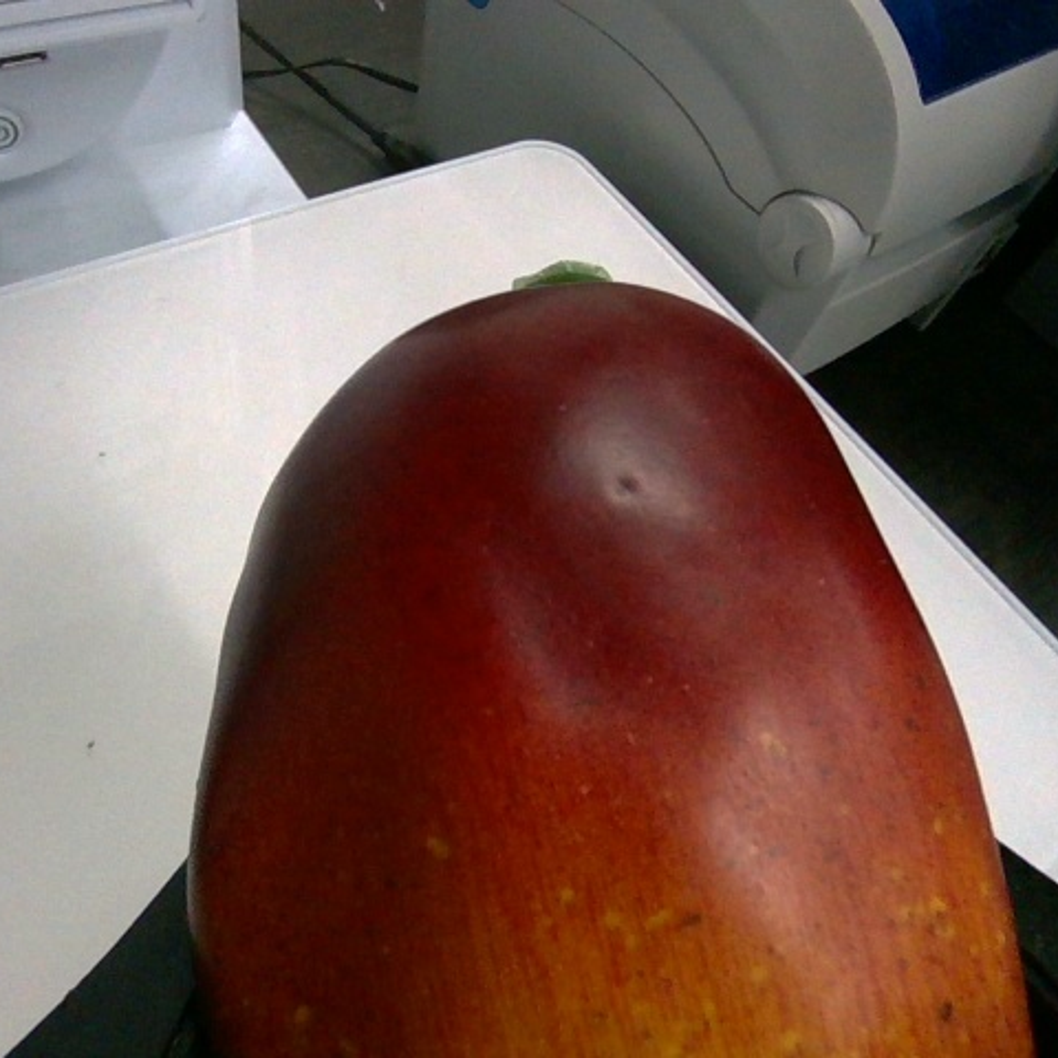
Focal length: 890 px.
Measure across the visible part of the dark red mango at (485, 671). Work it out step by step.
Actual span ≈ 5.8 cm
Opposite edges: (221, 671), (942, 671)
Span in the image = 942 - 221 = 721 px
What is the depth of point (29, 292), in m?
0.258
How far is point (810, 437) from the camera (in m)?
0.077
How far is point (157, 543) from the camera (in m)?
0.233
